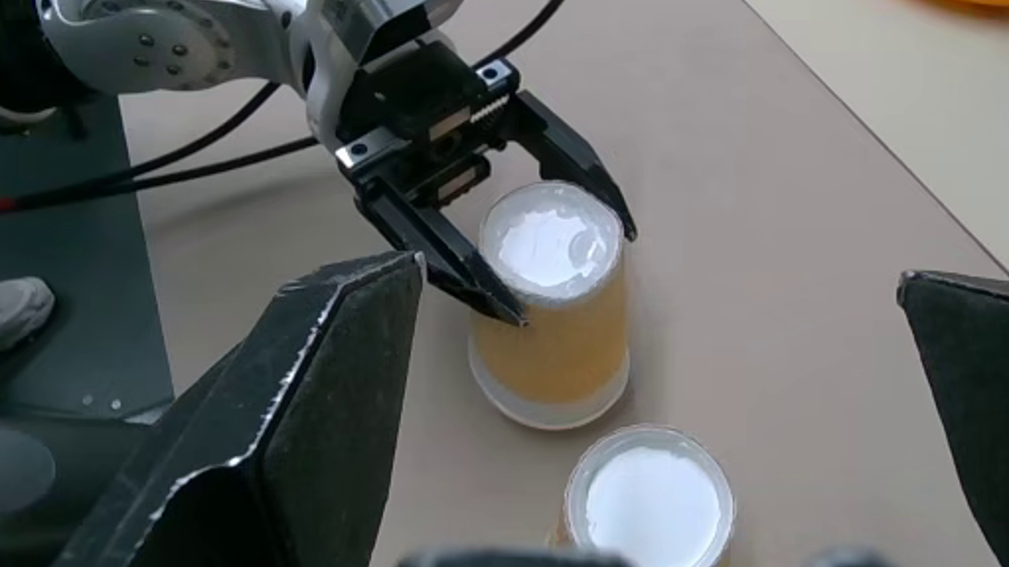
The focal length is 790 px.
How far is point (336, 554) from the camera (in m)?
0.070
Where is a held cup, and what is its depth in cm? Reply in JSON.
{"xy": [549, 301], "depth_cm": 27.4}
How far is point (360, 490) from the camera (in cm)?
7.7
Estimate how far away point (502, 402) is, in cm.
31.5
